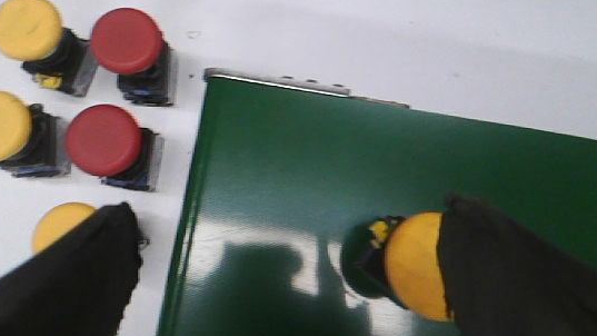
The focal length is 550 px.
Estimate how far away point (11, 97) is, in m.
0.29
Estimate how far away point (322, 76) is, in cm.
37.4
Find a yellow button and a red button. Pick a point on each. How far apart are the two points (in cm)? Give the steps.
Yellow button: pixel (27, 29), depth ≈ 29.6 cm
Red button: pixel (103, 136), depth ≈ 28.2 cm
Offset across the image ≈ 7.3 cm
Depth offset = 29.6 - 28.2 = 1.4 cm
Total distance = sqrt(offset across the image^2 + depth offset^2) = sqrt(7.3^2 + 1.4^2) = 7.4 cm
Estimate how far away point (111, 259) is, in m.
0.10
